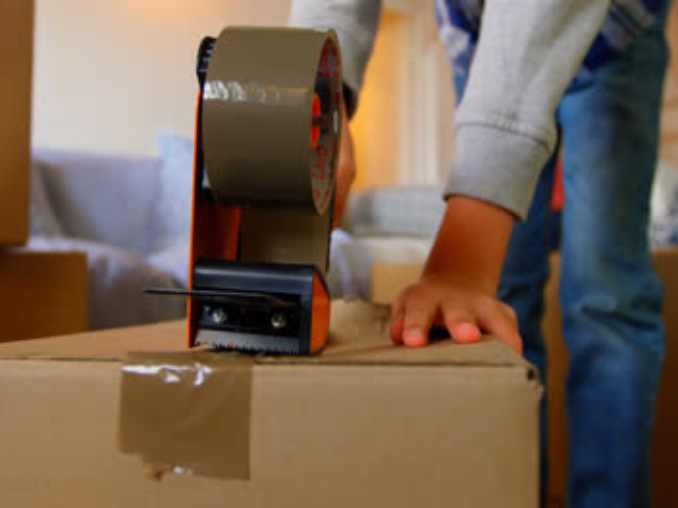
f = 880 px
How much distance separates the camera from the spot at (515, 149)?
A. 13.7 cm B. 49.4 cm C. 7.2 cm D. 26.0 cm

B. 49.4 cm

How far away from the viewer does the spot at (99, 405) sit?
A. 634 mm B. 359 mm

B. 359 mm

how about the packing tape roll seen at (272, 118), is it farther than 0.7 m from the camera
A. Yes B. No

B. No

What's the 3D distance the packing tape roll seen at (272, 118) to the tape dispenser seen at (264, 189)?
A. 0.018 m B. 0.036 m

B. 0.036 m

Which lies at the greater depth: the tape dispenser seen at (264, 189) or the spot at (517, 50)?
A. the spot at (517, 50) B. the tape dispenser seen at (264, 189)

A. the spot at (517, 50)

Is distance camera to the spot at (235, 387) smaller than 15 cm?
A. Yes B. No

B. No

